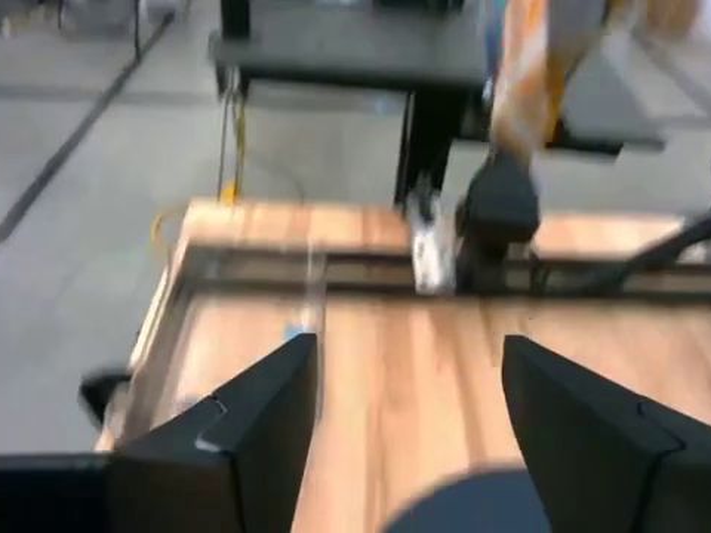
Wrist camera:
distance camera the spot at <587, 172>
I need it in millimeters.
Looks like 2270 mm.
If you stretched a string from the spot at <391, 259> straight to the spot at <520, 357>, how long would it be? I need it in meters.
0.545 m
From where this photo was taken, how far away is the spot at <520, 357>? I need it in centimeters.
I'd say 9.2 cm.
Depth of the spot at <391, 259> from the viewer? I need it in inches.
It's 25.0 in away.
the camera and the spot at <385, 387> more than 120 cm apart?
no
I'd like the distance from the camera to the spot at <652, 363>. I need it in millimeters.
About 547 mm.
